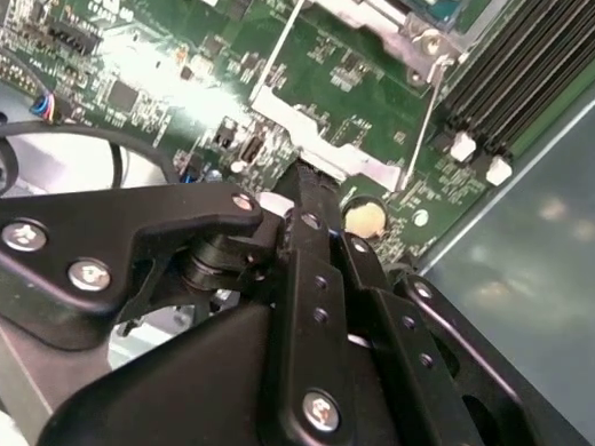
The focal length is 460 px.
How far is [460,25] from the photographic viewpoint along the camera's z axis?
175mm

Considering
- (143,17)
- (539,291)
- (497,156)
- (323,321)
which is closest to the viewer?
(323,321)

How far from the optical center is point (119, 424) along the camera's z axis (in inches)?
2.11

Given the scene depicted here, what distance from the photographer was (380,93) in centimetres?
19.1

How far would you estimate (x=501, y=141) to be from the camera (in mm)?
198

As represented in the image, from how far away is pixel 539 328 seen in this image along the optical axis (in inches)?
10.33

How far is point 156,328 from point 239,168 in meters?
0.08

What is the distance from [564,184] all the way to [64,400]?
0.21 meters

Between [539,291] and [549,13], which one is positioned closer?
[549,13]

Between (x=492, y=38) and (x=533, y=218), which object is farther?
(x=533, y=218)

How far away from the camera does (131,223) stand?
3.31 inches

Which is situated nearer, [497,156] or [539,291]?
[497,156]

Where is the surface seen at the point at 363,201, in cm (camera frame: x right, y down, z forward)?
(3.0, -1.0, 21.4)

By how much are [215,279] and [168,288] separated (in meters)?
0.01

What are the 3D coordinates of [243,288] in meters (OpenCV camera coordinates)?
(-0.014, 0.017, 0.114)

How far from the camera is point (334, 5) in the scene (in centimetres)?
16.6

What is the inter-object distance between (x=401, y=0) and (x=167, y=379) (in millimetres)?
159

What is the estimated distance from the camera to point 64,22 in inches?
6.83

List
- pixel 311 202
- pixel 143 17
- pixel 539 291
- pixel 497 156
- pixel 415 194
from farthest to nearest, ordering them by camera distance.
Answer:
1. pixel 539 291
2. pixel 415 194
3. pixel 497 156
4. pixel 143 17
5. pixel 311 202

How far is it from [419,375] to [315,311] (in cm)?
2.1

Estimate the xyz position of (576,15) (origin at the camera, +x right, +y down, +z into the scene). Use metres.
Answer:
(0.105, -0.079, 0.175)

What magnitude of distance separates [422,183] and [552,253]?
0.249 ft

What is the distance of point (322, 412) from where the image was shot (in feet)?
0.21
